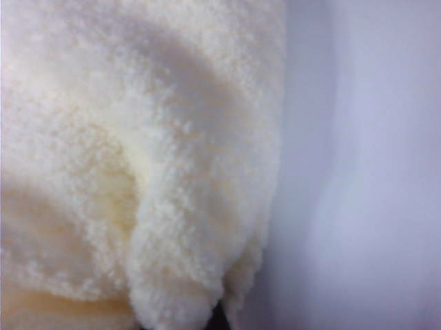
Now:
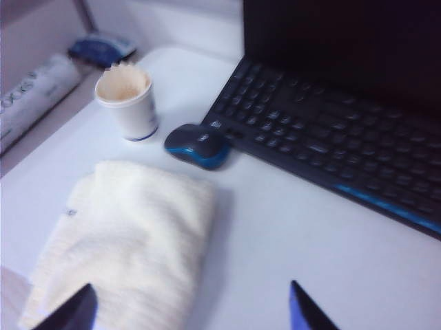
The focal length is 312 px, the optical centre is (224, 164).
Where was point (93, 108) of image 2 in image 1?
out of view
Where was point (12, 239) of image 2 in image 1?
out of view
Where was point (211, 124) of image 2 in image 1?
out of view
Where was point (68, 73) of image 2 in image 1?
out of view
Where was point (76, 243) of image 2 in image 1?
out of view
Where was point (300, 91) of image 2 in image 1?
out of view
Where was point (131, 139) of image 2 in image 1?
out of view
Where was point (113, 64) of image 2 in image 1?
out of view
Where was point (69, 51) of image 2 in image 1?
out of view
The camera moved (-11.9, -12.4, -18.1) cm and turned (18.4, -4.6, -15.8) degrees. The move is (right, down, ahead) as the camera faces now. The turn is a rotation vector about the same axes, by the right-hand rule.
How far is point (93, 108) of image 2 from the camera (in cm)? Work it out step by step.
Same point in image 1: out of view, so can't triangulate
Estimated depth ≈ 52.0 cm
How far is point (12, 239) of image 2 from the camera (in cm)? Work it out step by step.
Same point in image 1: out of view, so can't triangulate
Estimated depth ≈ 38.9 cm
